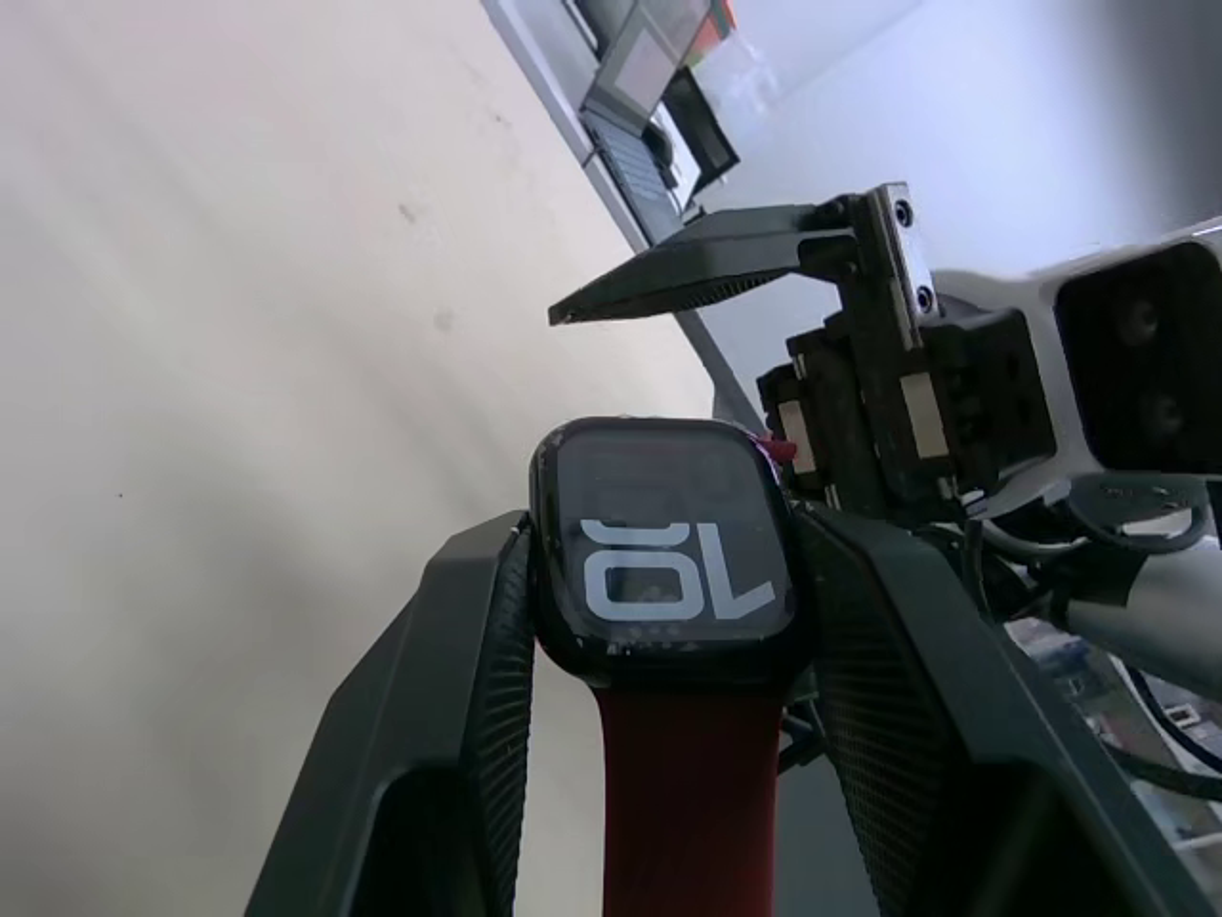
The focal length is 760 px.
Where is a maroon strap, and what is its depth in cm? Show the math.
Location: (690, 759)
Edges: (606, 804), (774, 804)
Span in the image = 774 - 606 = 168 px
True span: about 1.9 cm
Depth = focal length * true span / span in the image = 760 * 1.9 / 168 = 8.6 cm
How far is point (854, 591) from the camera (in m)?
0.08
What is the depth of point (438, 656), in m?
0.07
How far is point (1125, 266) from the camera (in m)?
0.14
